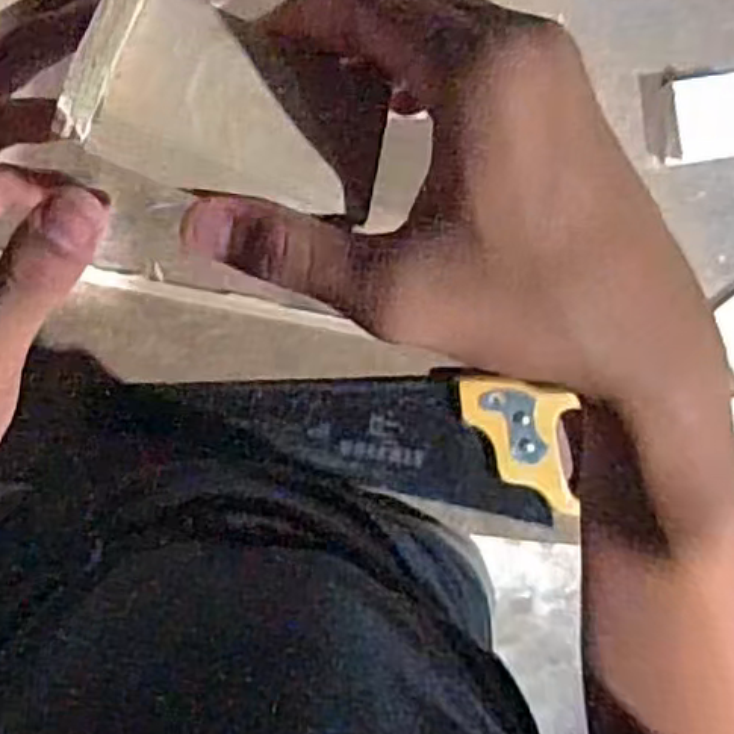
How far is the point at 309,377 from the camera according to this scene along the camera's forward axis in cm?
69.5

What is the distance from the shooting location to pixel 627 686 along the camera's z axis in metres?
0.332

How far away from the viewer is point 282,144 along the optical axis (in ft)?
0.832

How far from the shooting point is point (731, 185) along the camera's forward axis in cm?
73.6

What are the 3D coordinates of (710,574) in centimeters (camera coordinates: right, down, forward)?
(9.3, 5.6, 28.8)

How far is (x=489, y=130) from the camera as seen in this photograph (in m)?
0.231

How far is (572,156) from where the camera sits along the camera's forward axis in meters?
0.240

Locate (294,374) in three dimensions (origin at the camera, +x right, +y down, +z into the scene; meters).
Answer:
(-0.058, 0.003, 0.695)

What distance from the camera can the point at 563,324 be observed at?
24.1 cm

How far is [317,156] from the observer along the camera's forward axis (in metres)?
0.255

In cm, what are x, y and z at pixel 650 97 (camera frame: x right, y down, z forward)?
(20.8, -20.7, 72.3)

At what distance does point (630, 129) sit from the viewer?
0.725 m
